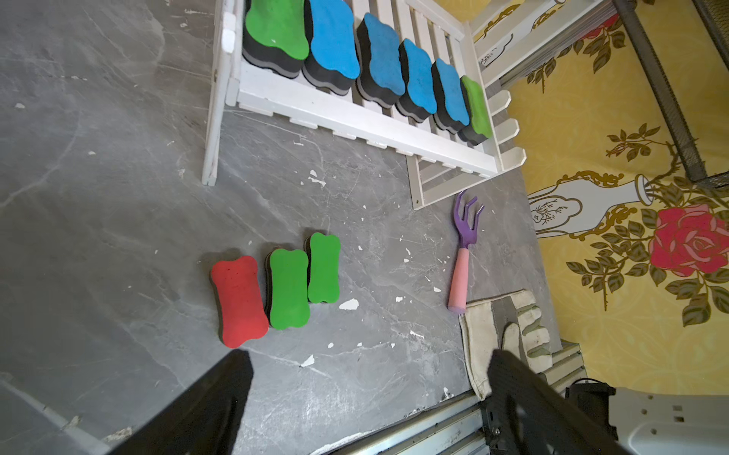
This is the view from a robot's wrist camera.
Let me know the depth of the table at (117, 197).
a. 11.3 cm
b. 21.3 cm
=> b
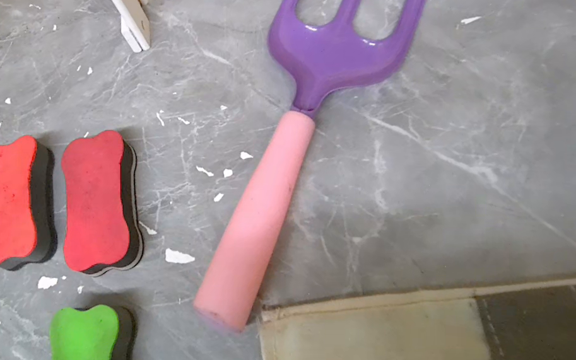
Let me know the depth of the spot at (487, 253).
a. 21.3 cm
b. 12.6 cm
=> a
